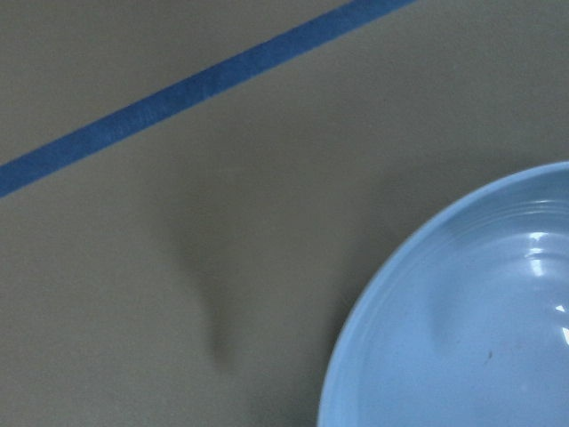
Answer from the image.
**What distance separates point (492, 277) from the camera? No need to be exact. Reply in plain English.**
Maybe 6 inches.

**Find the depth of point (32, 201). No need to be exact. Reply in plain English.**
About 6 inches from the camera.

**Find the distance between point (304, 197) and the camera. No need to be exact. Reply in plain English.**
The camera is 6 inches from point (304, 197).

**Is point (204, 42) nearer than 4 inches to the camera or not? Answer yes or no.**
no

**Report the depth value at point (232, 302). No need to be exact. Reply in plain English.**
Roughly 6 inches from the viewpoint.

**What depth would a depth sensor at the camera report for point (92, 234)? No need to be exact. Reply in plain English.**
About 6 inches.

**Find the distance between point (204, 262) and the camera. No need to be exact. Reply in plain English.**
It's roughly 6 inches from the lens.

